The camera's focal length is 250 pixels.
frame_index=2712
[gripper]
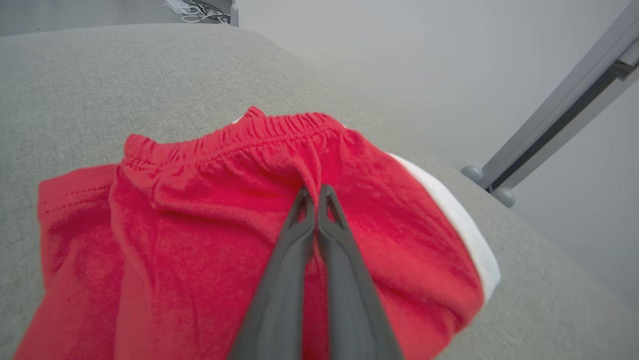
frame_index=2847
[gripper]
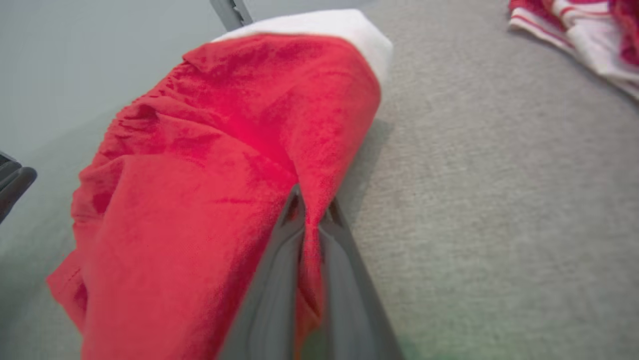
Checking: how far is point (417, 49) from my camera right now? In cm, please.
Approx. 16.9cm
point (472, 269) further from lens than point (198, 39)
No
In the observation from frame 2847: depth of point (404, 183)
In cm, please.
Approx. 11.1cm
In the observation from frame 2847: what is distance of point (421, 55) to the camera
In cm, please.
Approx. 16.4cm
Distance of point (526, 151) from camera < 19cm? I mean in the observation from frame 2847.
Yes
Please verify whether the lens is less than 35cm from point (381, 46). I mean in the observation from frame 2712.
No
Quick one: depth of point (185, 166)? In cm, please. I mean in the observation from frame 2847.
Approx. 11.8cm
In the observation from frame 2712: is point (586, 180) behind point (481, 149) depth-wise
No
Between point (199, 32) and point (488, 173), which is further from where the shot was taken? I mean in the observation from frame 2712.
Point (488, 173)
